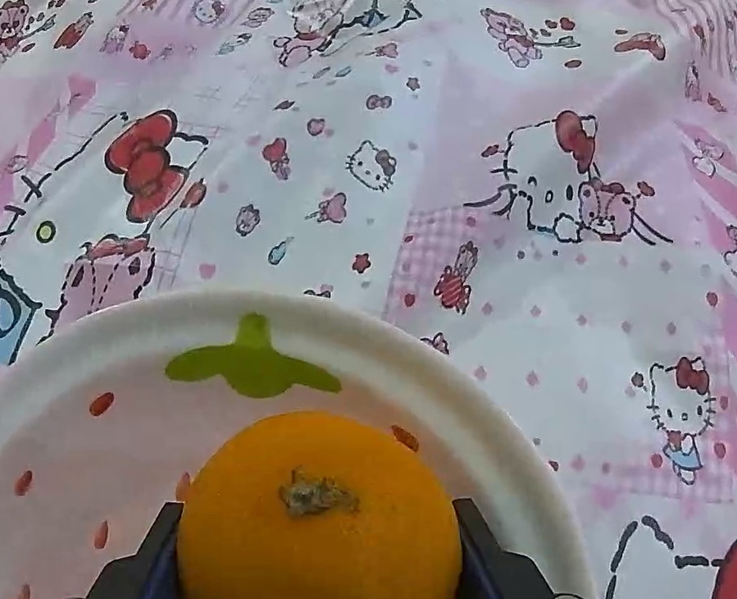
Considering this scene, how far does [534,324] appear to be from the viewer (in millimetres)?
149

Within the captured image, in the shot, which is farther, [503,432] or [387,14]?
[387,14]

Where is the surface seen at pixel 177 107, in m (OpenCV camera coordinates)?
(-0.084, -0.091, 0.209)

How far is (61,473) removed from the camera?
0.422 feet

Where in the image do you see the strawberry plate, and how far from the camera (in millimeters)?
(393,378), 130 millimeters

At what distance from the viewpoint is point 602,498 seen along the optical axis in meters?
0.117

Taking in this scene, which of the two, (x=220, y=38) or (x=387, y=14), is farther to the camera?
(x=220, y=38)

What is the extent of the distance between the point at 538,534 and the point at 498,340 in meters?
0.060

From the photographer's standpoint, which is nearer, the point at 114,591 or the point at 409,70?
the point at 114,591

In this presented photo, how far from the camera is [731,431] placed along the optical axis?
0.119 meters

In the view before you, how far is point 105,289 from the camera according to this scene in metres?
0.160

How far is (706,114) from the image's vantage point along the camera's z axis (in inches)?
7.42

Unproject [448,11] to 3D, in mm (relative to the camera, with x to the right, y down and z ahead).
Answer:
(42, -144, 219)

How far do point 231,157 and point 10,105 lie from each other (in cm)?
17.0

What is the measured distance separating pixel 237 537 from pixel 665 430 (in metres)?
0.118

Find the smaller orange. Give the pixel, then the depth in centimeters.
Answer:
(319, 552), 7.8 centimeters

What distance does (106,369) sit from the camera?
0.136 m

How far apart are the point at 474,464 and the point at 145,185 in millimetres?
157

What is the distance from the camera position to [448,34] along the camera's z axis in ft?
0.682
